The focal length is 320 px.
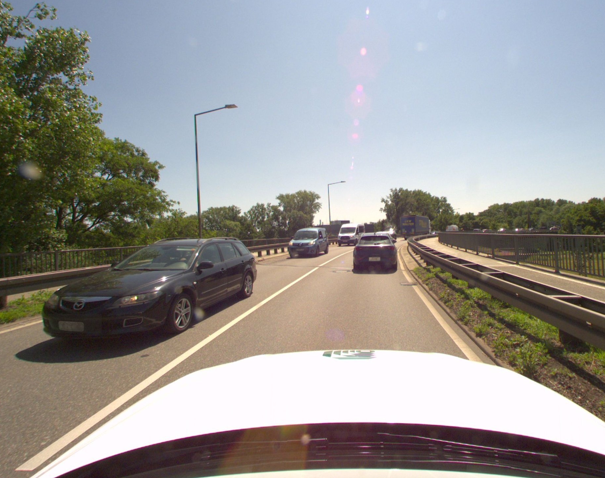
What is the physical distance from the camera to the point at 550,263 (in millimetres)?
7836

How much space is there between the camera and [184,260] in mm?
7439

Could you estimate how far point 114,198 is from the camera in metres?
16.6

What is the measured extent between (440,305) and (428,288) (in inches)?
65.1

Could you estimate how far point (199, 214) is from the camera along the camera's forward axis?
19.4 metres

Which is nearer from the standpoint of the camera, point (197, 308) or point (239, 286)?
point (197, 308)

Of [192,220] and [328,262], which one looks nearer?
[328,262]

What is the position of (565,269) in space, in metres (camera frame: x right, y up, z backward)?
(6.54, -0.76, -7.14)

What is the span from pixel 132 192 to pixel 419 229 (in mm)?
44667

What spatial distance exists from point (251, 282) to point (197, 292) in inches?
92.0

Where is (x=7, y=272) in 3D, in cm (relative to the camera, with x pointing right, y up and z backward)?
(-816, -92, -1023)

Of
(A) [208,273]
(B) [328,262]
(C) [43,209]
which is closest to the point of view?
(A) [208,273]

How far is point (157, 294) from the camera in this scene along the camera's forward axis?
5.27 metres

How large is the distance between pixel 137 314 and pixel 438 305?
5.27 meters

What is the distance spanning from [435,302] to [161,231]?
17499mm

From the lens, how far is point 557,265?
755cm

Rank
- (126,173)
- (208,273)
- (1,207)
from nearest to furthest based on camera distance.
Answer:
1. (208,273)
2. (1,207)
3. (126,173)

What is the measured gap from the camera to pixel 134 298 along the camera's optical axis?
5.08 meters

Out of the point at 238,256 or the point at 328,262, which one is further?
the point at 328,262

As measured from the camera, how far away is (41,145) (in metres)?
10.6

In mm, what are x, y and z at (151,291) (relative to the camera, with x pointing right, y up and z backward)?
(-2238, -779, -5253)

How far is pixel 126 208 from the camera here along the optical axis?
60.3 ft

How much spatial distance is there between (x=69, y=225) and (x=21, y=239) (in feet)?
20.2
